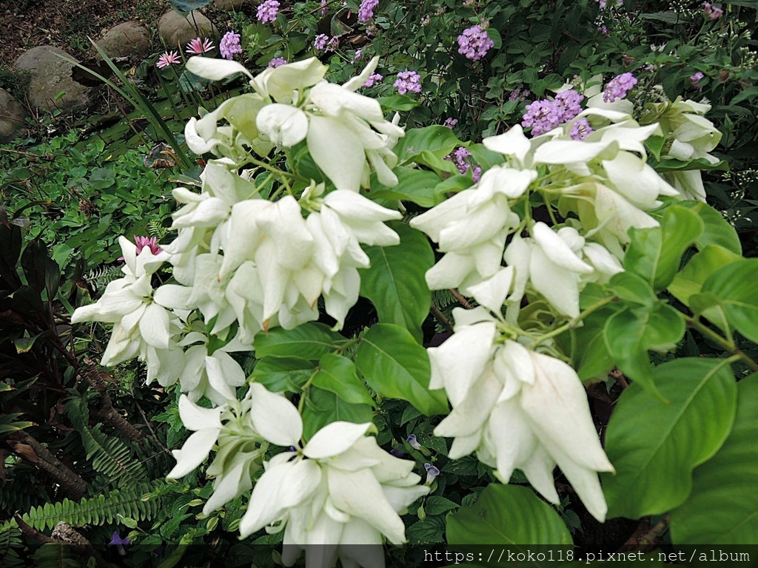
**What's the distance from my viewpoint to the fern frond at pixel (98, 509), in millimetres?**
991 mm.

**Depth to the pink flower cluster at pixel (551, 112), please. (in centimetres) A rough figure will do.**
84 cm.

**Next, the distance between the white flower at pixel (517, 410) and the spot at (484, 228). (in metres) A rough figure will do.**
0.14 m.

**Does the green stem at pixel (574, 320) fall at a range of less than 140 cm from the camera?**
Yep.

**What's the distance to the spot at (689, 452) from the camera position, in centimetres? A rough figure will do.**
55 cm.

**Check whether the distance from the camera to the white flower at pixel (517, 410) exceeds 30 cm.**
Yep.

